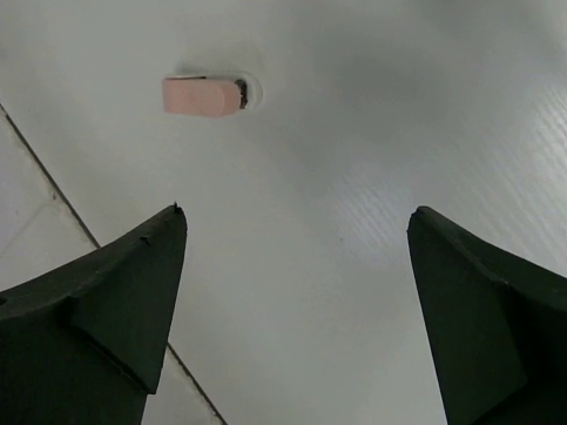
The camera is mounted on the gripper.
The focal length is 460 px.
The left-right offset of the pale pink eraser at (x=191, y=96) with respect to the end effector is 0.067m to the left.
The forward distance from the fingertips along the gripper's pointing direction to the pale pink eraser at (x=191, y=96) is 0.134m.
